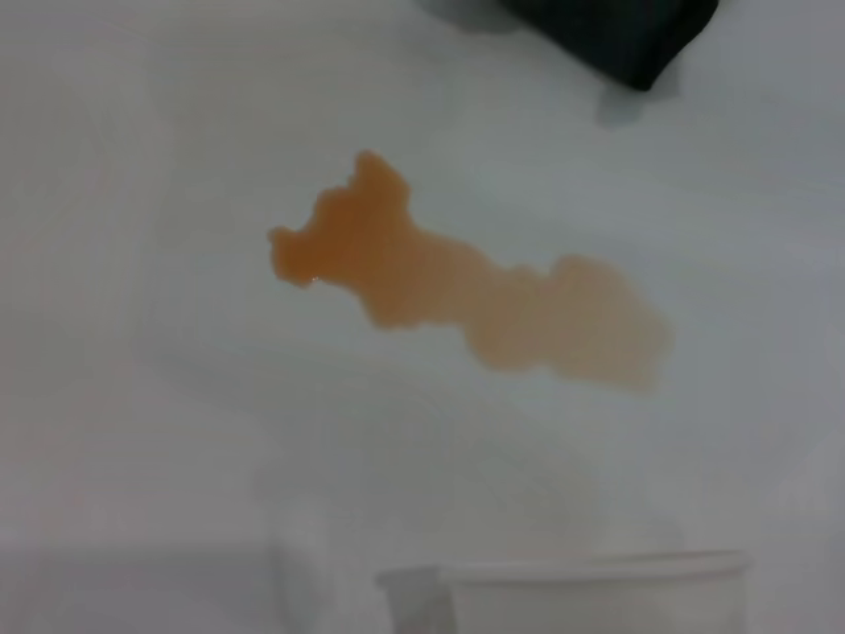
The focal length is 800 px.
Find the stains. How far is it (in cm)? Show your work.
Location: (462, 285)
Edge pixels: (313, 210), (658, 373)
Apparent size = √((658 − 313)² + (373 − 210)²) = 382 px
Physical size ≈ 12.5 cm
Depth = focal length × physical size ÷ apparent size = 800 × 12.5 ÷ 382 = 26.2 cm
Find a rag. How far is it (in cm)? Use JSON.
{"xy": [621, 33], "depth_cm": 30.6}
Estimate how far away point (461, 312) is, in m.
0.260
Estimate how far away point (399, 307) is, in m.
0.257
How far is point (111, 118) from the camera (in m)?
0.267
